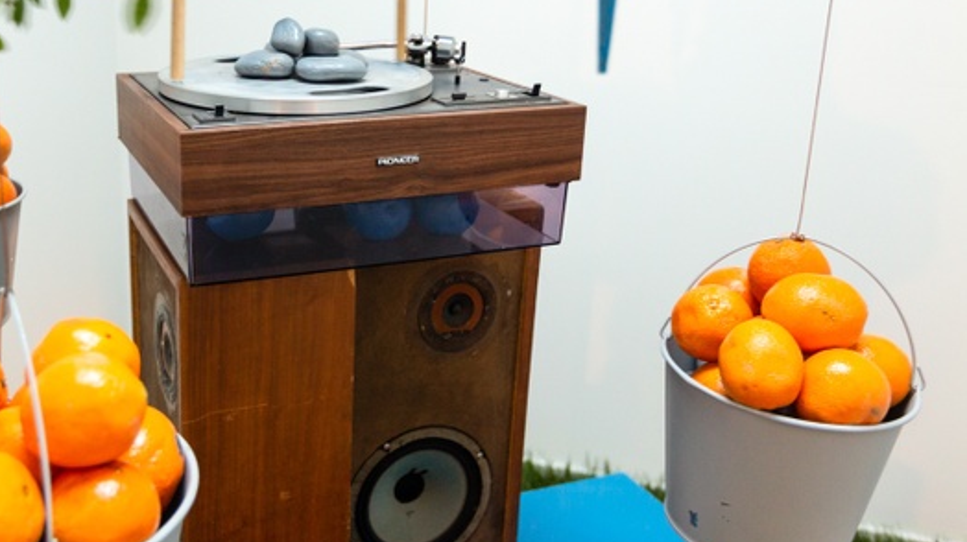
Question: I want to know how far the white metal bucket at (x=768, y=478) is from the camera. Roughly is fine.
Answer: roughly 1.3 m

Question: What distance is the wooden dowel rod at (x=178, y=32) from the camera at? Roughly is fine.
Answer: roughly 1.4 m

Question: What's the depth to the turntable platter at (x=296, y=91)? Roughly is fine.
Answer: roughly 1.4 m

Question: What's the spatial distance between the wooden dowel rod at (x=178, y=32) and the white metal bucket at (x=768, y=478)? Roughly is fine.
Answer: roughly 0.7 m

Question: camera to the speaker driver cone at (x=417, y=498) distance pls
Roughly is fine.
Answer: roughly 1.6 m

Question: Is it the case that pixel (x=445, y=471) lies farther from the camera than pixel (x=746, y=198)?
Answer: nope

Question: Pixel (x=910, y=286) is less than 3.9 m from camera, true?
Answer: yep

Question: Estimate the distance from the camera to pixel (x=571, y=48). Roughly is fine.
Answer: roughly 2.0 m

